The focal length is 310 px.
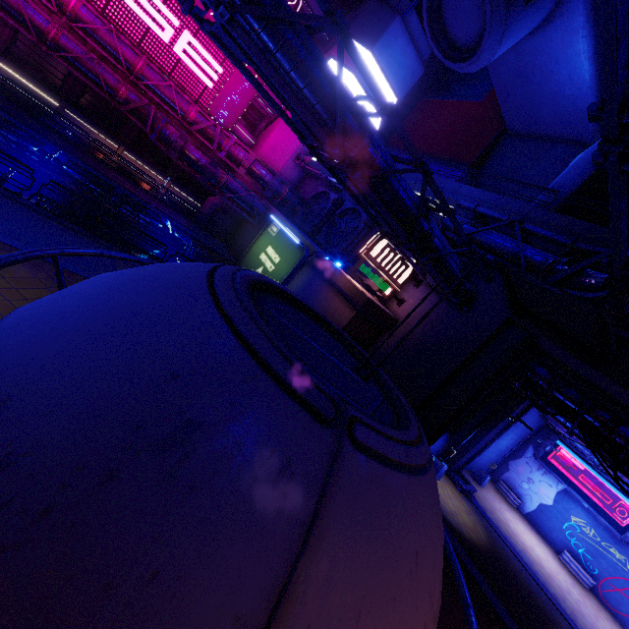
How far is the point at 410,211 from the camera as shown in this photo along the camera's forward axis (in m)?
11.6

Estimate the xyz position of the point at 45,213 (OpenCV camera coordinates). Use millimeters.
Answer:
(-10710, -4014, 12531)

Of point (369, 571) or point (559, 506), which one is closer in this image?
point (369, 571)

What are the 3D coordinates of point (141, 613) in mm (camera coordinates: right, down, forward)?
(-1054, 1818, 1910)

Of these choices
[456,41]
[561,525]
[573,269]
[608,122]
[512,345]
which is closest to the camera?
[608,122]

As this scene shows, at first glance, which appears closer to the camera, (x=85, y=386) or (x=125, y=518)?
(x=125, y=518)

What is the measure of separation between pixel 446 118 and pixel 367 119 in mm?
28687

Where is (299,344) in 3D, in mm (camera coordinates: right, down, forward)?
(-209, 411, 4312)

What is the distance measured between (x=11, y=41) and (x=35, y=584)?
133 feet

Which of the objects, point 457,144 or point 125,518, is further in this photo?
point 457,144

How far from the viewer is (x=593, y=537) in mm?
24484

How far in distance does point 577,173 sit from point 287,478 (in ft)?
72.3

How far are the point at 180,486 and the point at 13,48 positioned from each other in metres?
40.6

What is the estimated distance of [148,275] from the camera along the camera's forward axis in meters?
3.82

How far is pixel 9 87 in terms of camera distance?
26.7 metres

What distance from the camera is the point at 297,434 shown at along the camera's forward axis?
2686 millimetres

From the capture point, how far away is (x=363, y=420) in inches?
129

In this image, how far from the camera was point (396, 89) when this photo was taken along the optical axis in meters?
33.9

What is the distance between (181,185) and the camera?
35.8m

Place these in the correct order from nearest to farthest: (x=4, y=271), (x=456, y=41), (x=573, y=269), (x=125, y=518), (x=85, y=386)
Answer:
(x=125, y=518), (x=85, y=386), (x=4, y=271), (x=573, y=269), (x=456, y=41)

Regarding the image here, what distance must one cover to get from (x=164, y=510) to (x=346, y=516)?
1.41 m

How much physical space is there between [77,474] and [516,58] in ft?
99.3

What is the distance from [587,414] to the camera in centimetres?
1492
